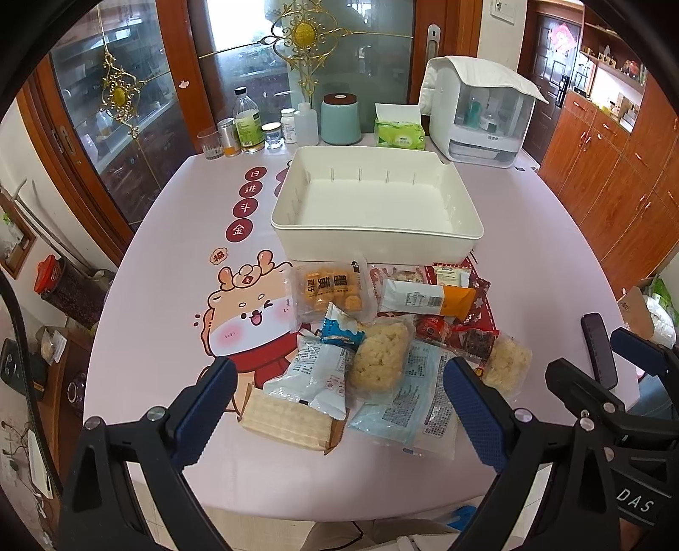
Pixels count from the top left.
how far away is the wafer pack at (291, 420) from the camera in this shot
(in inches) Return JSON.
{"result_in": 10.9}
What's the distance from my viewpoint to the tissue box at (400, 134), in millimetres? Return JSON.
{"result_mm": 582}
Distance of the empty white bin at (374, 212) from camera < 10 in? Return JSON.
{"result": false}
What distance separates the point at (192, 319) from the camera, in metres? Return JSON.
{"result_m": 0.369}
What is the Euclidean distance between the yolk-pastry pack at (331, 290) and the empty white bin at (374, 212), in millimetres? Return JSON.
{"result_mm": 216}
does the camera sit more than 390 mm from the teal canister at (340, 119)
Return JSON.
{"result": true}
